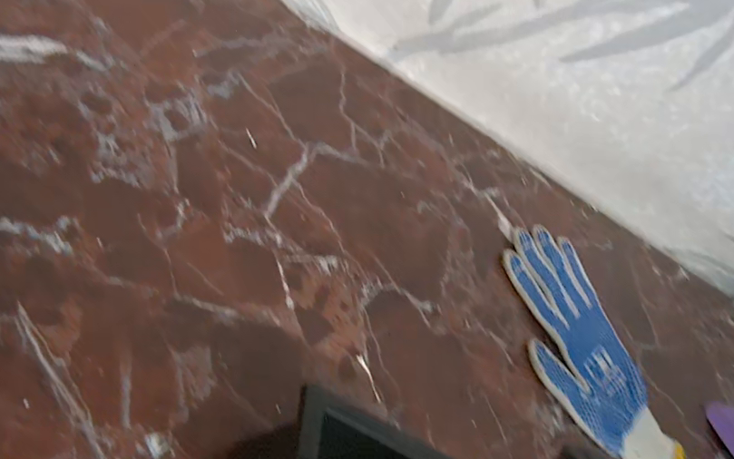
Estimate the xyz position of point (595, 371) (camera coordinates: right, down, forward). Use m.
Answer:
(0.187, 0.108, 0.589)

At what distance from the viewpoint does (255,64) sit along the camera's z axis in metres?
0.455

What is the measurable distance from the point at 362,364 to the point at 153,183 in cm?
17.3

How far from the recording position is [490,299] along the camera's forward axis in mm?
537

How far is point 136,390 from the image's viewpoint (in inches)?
11.90

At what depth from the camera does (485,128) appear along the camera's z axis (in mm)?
695

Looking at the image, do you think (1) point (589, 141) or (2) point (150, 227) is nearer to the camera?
(2) point (150, 227)

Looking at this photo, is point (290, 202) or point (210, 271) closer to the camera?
point (210, 271)

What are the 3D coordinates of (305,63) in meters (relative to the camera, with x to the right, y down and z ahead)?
(-0.053, -0.130, 0.496)

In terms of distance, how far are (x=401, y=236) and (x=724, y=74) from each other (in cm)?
38.0

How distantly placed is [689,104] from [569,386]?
1.031 ft

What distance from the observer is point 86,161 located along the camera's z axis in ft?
1.069

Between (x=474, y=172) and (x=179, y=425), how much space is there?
37.9 cm

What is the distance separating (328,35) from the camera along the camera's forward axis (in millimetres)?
535

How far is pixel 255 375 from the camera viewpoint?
0.355 meters

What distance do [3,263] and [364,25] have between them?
407 millimetres

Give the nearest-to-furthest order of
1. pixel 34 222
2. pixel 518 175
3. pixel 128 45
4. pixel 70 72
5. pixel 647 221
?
pixel 34 222 < pixel 70 72 < pixel 128 45 < pixel 518 175 < pixel 647 221

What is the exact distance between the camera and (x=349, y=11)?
570 mm

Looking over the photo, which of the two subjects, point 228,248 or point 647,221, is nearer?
point 228,248

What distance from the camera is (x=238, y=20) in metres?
0.461

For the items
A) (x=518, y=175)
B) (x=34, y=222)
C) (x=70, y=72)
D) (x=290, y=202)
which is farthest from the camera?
(x=518, y=175)

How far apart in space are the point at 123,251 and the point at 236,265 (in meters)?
0.073

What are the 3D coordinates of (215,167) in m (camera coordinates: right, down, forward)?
(-0.101, -0.039, 0.389)
